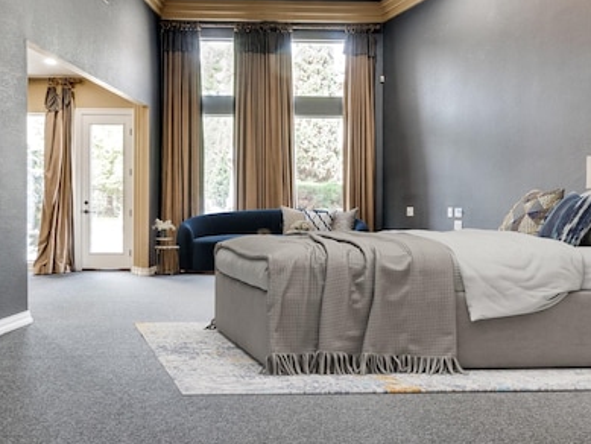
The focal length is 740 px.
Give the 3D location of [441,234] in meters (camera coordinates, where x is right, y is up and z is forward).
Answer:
(0.82, -0.07, 4.11)

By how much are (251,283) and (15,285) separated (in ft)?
6.60

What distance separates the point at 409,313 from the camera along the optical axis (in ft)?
11.0

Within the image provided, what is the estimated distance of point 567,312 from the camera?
3408 millimetres

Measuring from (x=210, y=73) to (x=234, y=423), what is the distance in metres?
6.68

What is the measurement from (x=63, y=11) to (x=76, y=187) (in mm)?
3775

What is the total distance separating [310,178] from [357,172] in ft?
2.01

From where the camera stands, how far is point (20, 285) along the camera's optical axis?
16.3 ft

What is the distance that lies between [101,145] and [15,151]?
4321 millimetres

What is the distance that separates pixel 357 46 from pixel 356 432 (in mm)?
6645

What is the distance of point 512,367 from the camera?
11.2 feet

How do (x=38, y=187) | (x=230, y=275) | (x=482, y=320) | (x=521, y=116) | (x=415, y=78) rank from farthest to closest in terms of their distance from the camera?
1. (x=38, y=187)
2. (x=415, y=78)
3. (x=521, y=116)
4. (x=230, y=275)
5. (x=482, y=320)

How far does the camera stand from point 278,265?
336 cm

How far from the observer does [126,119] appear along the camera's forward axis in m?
9.13

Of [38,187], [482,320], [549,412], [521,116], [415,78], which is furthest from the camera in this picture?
[38,187]

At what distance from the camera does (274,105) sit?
8.60m

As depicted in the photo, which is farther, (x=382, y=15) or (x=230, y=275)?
(x=382, y=15)

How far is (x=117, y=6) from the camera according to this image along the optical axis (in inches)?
278

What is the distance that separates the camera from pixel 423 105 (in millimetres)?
7657

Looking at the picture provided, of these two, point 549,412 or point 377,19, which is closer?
point 549,412

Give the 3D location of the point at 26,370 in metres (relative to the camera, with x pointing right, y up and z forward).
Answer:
(-1.26, -0.69, 3.59)

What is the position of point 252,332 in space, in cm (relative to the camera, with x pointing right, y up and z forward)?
(-21, -54, 368)

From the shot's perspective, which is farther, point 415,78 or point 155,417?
point 415,78
